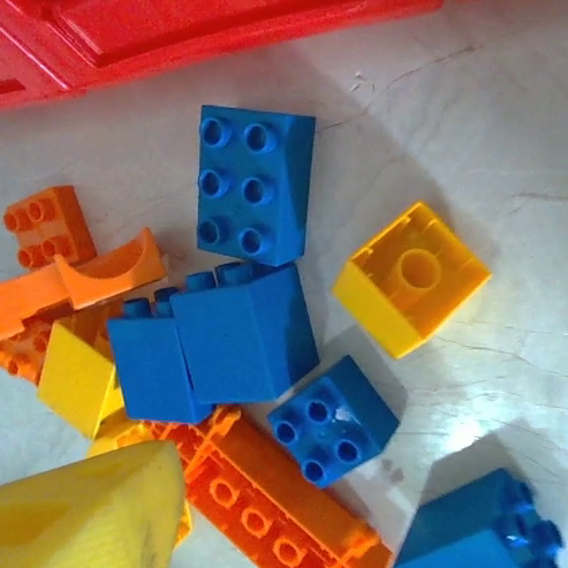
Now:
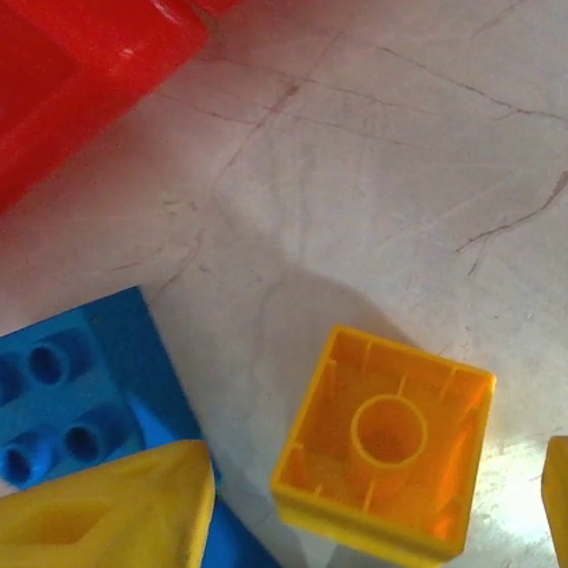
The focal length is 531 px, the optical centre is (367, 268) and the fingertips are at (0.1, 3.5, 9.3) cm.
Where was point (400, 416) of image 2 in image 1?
[429, 267]
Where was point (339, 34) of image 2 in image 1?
[517, 30]
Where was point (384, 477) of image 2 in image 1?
[404, 291]
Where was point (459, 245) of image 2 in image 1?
[514, 193]
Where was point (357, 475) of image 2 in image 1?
[391, 282]
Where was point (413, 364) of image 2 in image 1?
[450, 245]
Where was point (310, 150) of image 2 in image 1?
[459, 91]
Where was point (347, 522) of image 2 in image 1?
[376, 302]
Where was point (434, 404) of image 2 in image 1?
[451, 272]
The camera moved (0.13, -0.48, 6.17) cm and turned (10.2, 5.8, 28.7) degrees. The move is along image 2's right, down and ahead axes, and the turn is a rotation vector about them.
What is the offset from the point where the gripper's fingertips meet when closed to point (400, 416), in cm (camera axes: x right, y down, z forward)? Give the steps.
Same point in image 1: (429, 267)
Lens distortion: small
Corrected for the turn = (429, 267) rotated by (-10.2, -5.8, -28.7) degrees = (393, 342)
Shift in y = 342 - 416 = -74 px
Pixels from centre = 342 - 268 = 74 px
Depth = (focal length * move down - pixels from centre * move ahead) / shift = (531 * (-0.48) - 74 * 6.17) / (-74) = (-254.88 - 456.58) / (-74) = -711.46 / (-74) = 9.6 cm
Right of the camera = (x - centre x) * depth / focal length = (400 - 367) * 9.6 / 531 = 0.6 cm
Down from the camera = (y - centre y) * depth / focal length = (416 - 268) * 9.6 / 531 = 2.7 cm
Offset = (right, down, depth) - fingertips = (0.6, 2.7, 9.6) - (0.1, 3.5, 9.3) = (0.5, -0.8, 0.3) cm
Between the fingers? maybe
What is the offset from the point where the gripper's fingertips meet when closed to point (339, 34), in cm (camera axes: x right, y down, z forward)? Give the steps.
Same point in image 1: (517, 30)
Lens distortion: small
Corrected for the turn = (517, 30) rotated by (-10.2, -5.8, -28.7) degrees = (355, 109)
Shift in y = 109 - 34 = 75 px
Pixels from centre = 109 - 268 = -159 px
Depth = (focal length * move down - pixels from centre * move ahead) / shift = (531 * (-0.48) - (-159) * 6.17) / 75 = (-254.88 - (-981.03)) / 75 = 726.15 / 75 = 9.7 cm
Right of the camera = (x - centre x) * depth / focal length = (339 - 367) * 9.7 / 531 = -0.5 cm
Down from the camera = (y - centre y) * depth / focal length = (34 - 268) * 9.7 / 531 = -4.3 cm
Offset = (right, down, depth) - fingertips = (-0.5, -4.3, 9.7) - (0.1, 3.5, 9.3) = (-0.6, -7.8, 0.4) cm
Between the fingers? no
